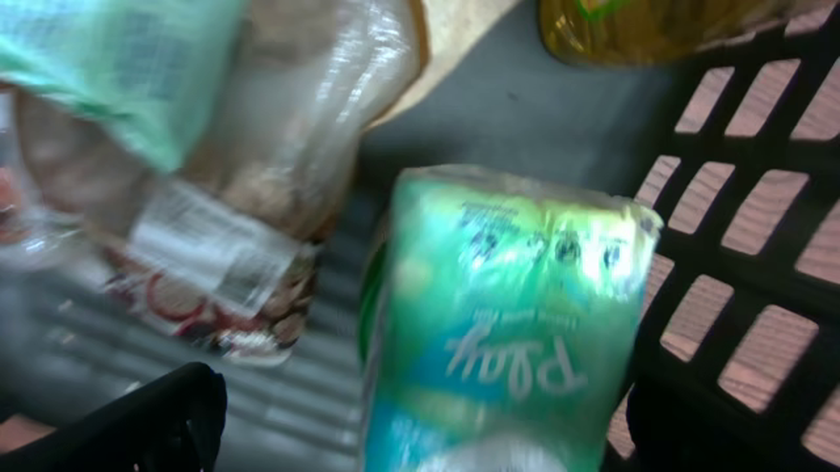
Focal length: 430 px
(1) If the teal packet at (512, 281) were moved to exactly where the yellow bottle at (608, 32) is, would it look smaller in the photo?
Options: yes | no
Solution: yes
(2) If the camera's far clipping plane were pulled steadily inward, which of the teal packet at (512, 281) or the yellow bottle at (608, 32) would get clipped first?
Options: the teal packet | the yellow bottle
Solution: the yellow bottle
(3) If the yellow bottle at (608, 32) slid a bit rightward in the camera's view, would the room between it and the gripper become smaller or larger?
Options: larger | smaller
Solution: larger
